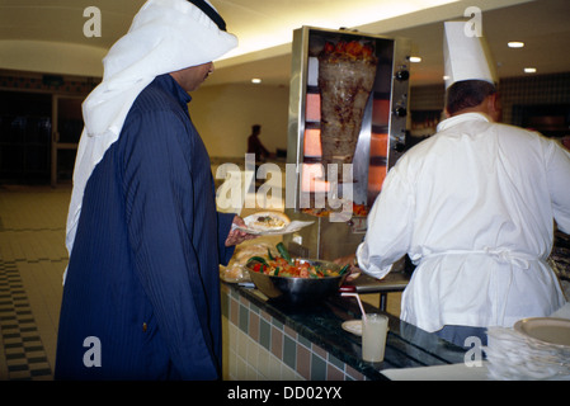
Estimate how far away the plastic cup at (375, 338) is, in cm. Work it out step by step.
Endpoints: (375, 313), (374, 363)
Real size ≈ 15.3 cm
Size in pixels = √((375 − 374)² + (363 − 313)²) = 50 px
Focal length ≈ 560 px
Depth = focal length × real size / size in pixels = 560 × 15.3 / 50 = 171.4 cm
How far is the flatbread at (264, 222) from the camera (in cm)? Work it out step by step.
Endpoints: (243, 221), (290, 219)
Real size ≈ 21.6 cm
Size in pixels = √((290 − 243)² + (221 − 219)²) = 47 px
Depth = focal length × real size / size in pixels = 560 × 21.6 / 47 = 257.4 cm
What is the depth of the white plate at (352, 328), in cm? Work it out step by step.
Endpoints: (341, 327), (362, 327)
Real size ≈ 7.4 cm
Size in pixels = 362 − 341 = 21 px
Depth = focal length × real size / size in pixels = 560 × 7.4 / 21 = 197.3 cm
